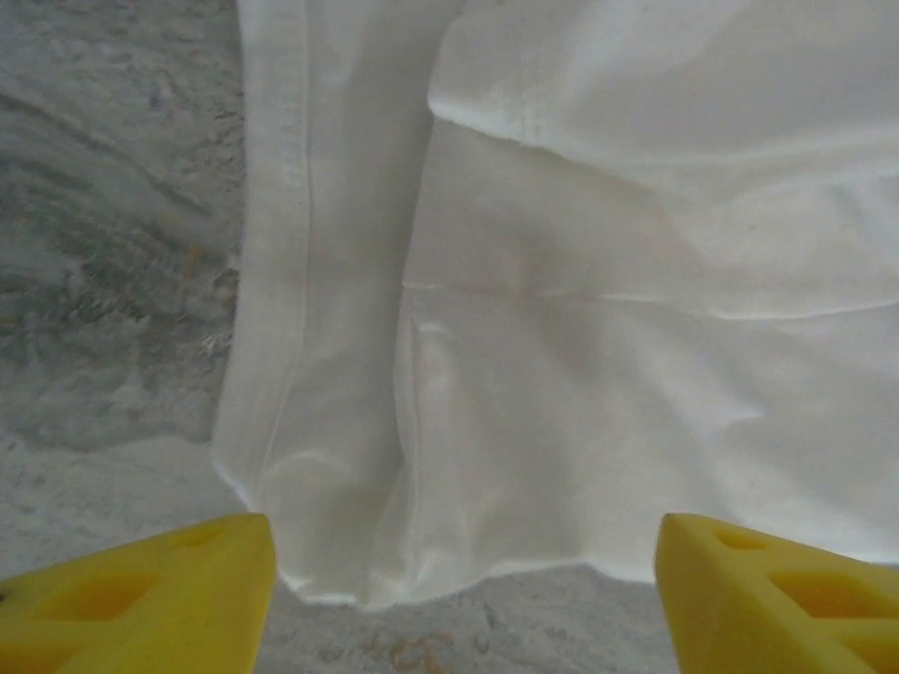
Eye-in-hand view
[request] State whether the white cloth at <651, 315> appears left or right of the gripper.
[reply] Right
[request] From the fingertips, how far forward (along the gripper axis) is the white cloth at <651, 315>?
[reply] 62 mm
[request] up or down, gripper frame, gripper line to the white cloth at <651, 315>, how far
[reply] Up: 16 mm
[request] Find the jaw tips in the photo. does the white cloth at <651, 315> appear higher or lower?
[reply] Higher
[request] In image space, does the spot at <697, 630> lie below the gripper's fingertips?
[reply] Yes
